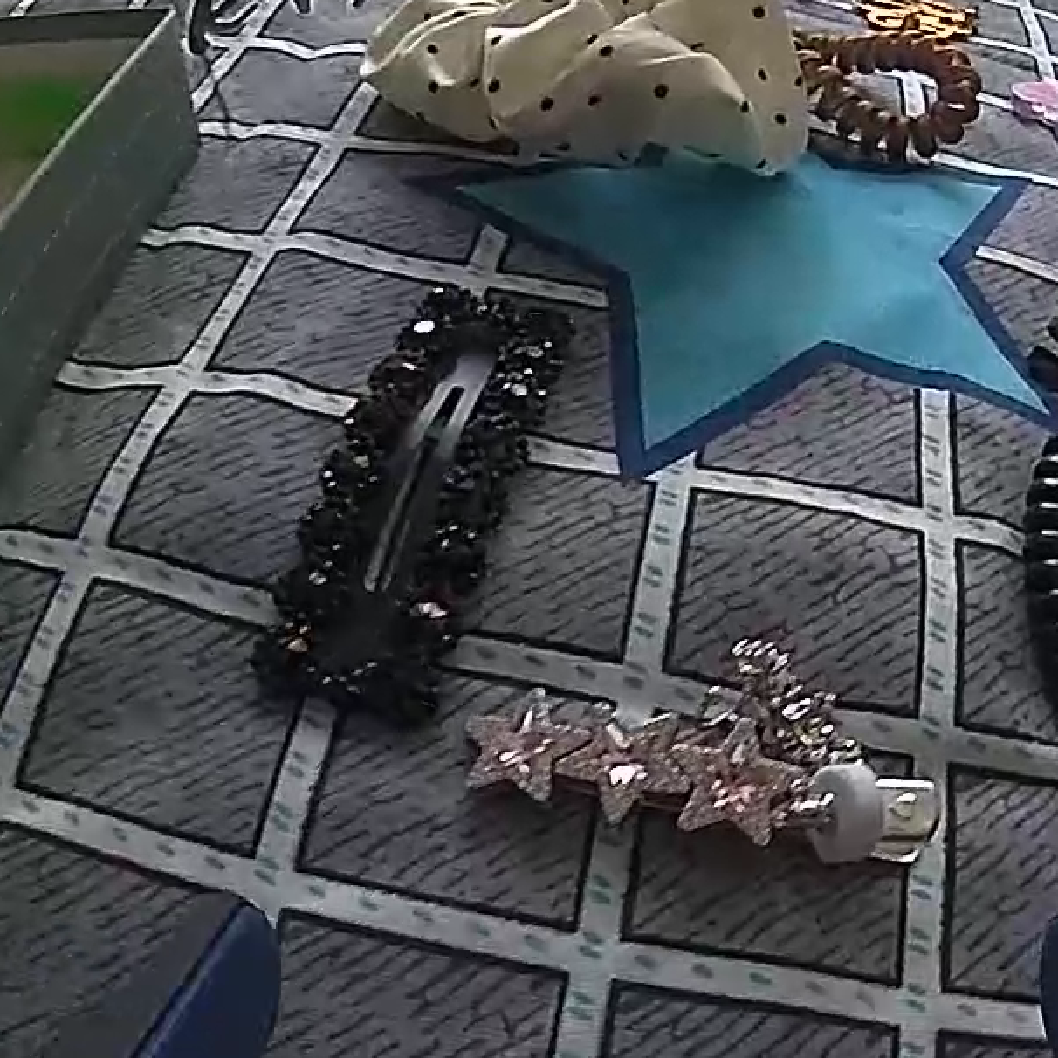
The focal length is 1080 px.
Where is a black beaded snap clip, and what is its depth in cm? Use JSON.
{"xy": [409, 503], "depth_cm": 15.7}
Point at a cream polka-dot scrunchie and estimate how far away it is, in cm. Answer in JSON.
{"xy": [592, 49], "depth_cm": 17.6}
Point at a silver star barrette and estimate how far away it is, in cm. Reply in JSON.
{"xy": [697, 765], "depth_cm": 13.8}
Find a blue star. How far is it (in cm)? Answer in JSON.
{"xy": [784, 294], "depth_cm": 19.9}
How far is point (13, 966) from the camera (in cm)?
11.7
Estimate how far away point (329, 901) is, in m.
0.129
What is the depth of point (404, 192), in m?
0.203
